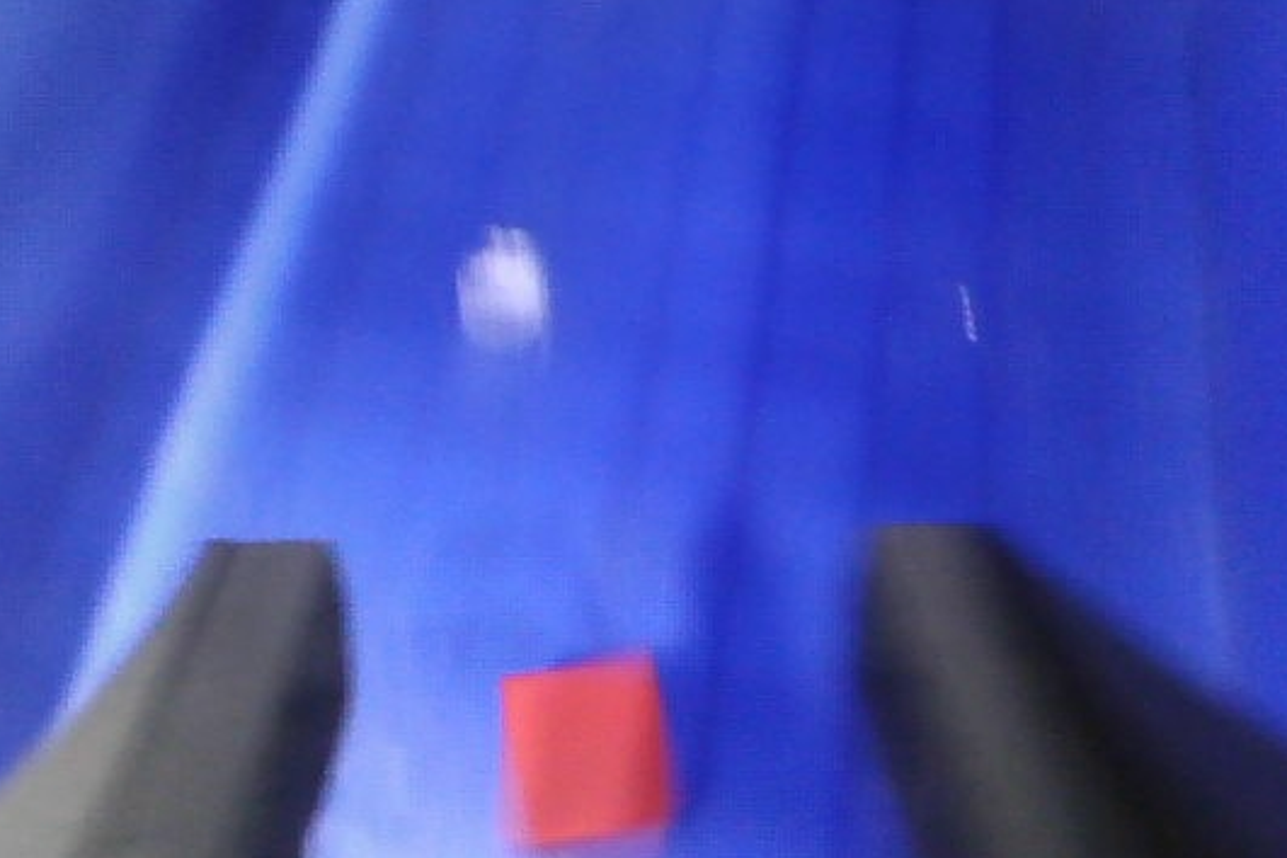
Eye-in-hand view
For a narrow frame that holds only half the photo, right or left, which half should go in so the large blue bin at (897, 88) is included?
Right.
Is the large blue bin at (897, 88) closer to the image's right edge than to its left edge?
Yes.
